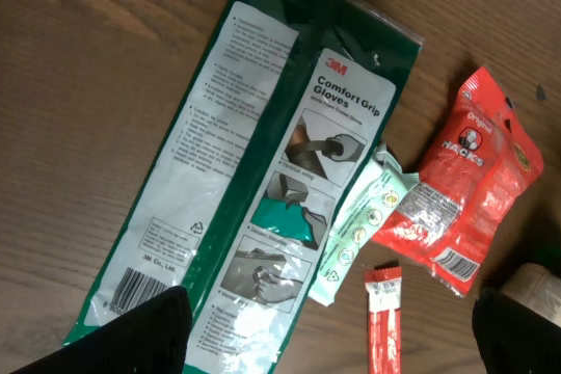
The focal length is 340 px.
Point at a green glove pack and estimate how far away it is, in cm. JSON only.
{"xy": [298, 81], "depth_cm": 23.2}
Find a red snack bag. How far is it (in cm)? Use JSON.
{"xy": [483, 164], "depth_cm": 26.2}
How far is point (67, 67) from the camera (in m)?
0.214
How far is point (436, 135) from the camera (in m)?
0.296
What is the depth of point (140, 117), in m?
0.229
